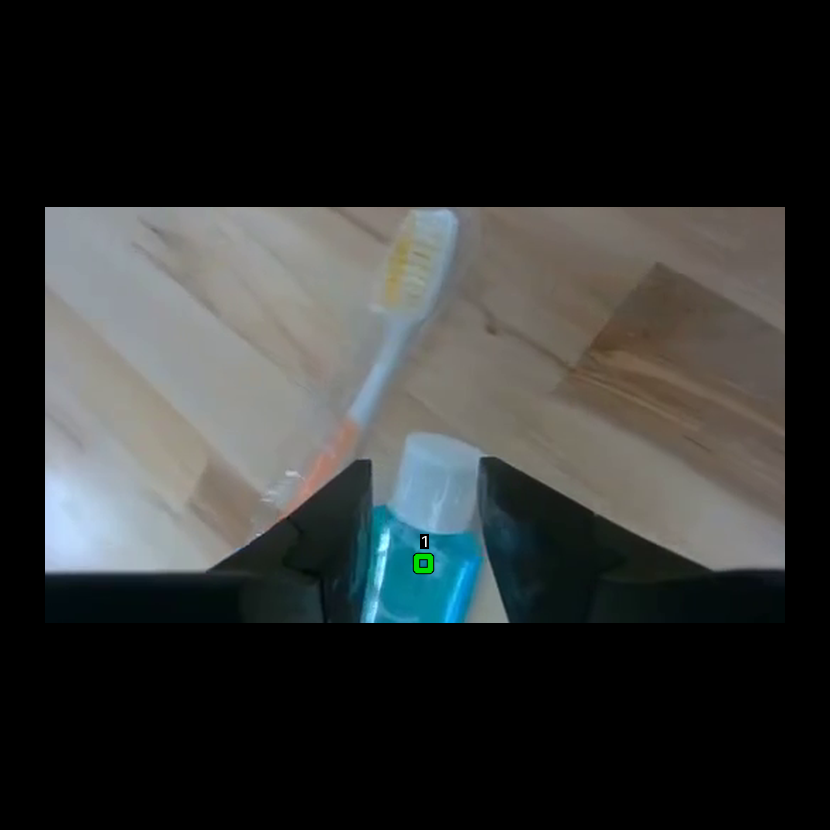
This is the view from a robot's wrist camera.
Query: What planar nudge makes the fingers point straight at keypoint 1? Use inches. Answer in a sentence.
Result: Shift 0.0 in to the left and 1.2 in down.
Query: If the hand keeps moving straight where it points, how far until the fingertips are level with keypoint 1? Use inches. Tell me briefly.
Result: About 0.3 in, forward only.
